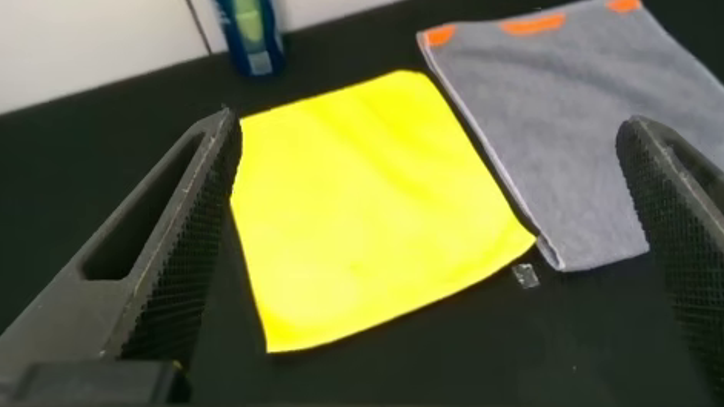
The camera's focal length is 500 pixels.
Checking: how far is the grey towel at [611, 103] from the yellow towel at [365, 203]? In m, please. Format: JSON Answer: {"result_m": 0.346}
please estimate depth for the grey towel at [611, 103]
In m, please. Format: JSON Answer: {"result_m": 0.615}
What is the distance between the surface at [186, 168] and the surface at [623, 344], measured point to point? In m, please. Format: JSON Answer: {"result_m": 0.501}
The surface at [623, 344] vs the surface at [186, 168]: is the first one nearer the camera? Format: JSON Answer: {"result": false}
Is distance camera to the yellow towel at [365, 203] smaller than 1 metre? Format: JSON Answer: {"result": true}
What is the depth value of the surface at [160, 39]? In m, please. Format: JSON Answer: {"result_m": 0.594}
